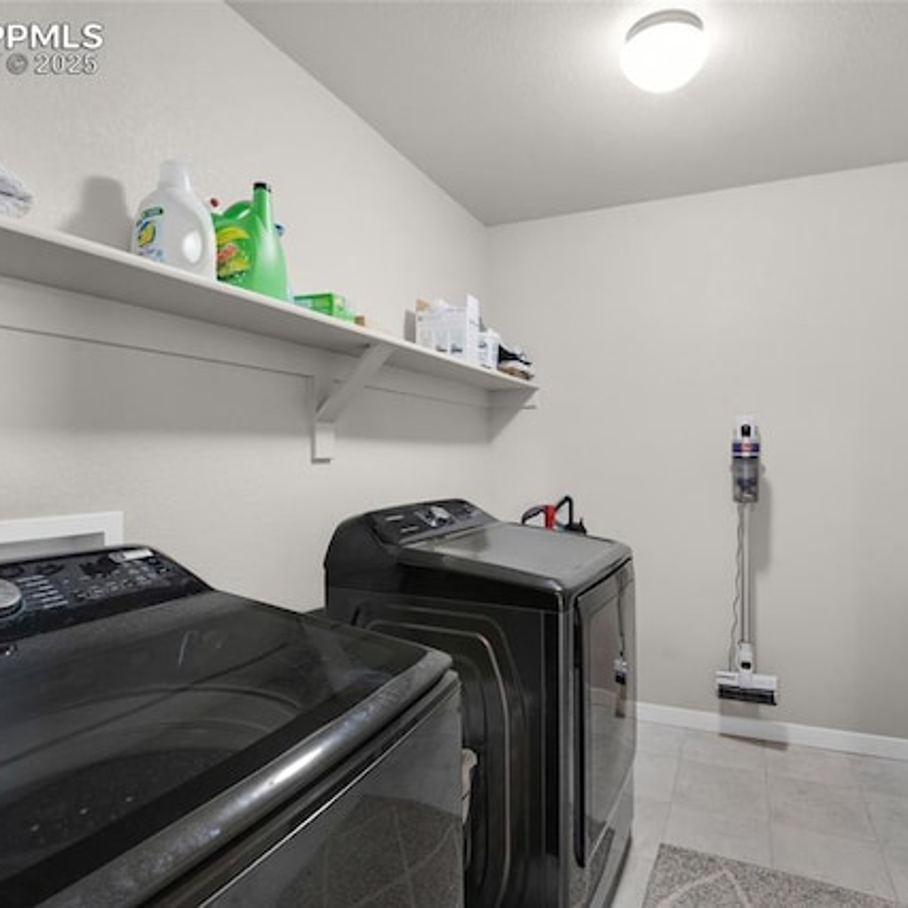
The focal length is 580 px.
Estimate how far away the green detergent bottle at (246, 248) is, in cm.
137.9
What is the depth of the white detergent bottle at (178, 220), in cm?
121.0
